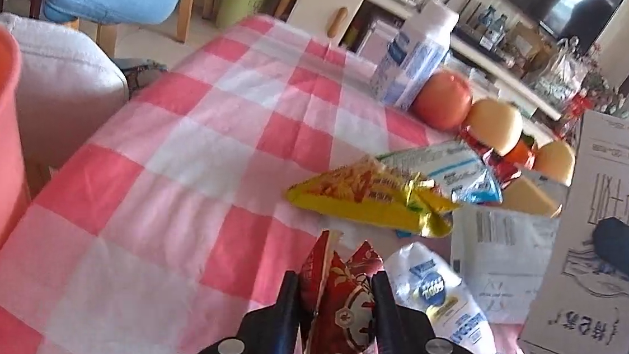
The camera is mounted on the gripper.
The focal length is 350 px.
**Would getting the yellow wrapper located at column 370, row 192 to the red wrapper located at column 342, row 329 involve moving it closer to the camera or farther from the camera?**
closer

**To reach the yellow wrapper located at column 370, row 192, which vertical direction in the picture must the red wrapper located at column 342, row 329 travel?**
up

